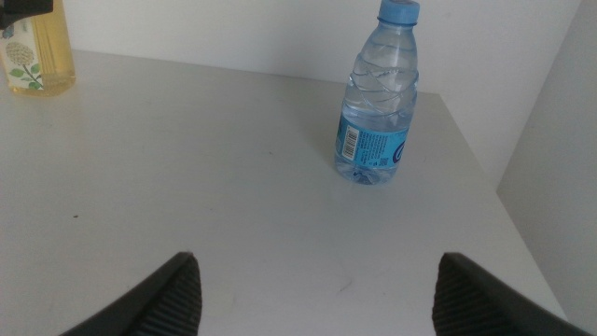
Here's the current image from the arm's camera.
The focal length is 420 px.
How deep is the bottle seen at (x=380, y=96) relative to the fingertips, in the gripper's pointing direction?
a) 1019 millimetres
b) 519 millimetres
c) 135 millimetres
d) 264 millimetres
=> d
In the wrist view, how should the gripper be shifted to sit in line with the bottle seen at (x=380, y=96)?
a) 63 millimetres right; 2 millimetres up
b) 63 millimetres left; 2 millimetres up
=> a
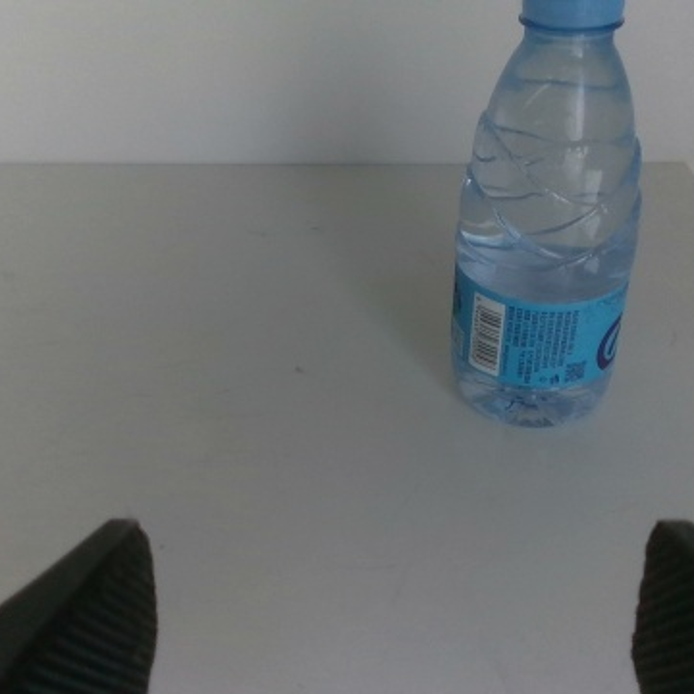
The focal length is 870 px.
How deep is the bottle seen at (x=548, y=224) relative to the fingertips, in the gripper's pointing direction?
a) 96 millimetres
b) 195 millimetres
=> b
In the wrist view, how should the gripper be shifted to sit in line with the bottle seen at (x=548, y=224)?
a) 60 millimetres right; 6 millimetres up
b) 60 millimetres left; 6 millimetres up
=> a
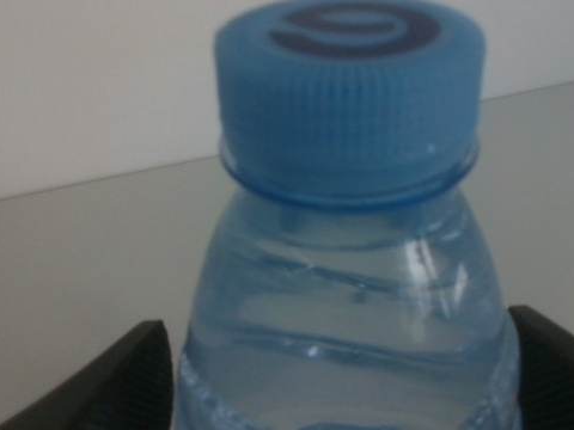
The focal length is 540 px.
How deep is the bottle seen at (x=353, y=336) relative to the fingertips, in the gripper's pointing direction?
a) 122 millimetres
b) 66 millimetres
=> a
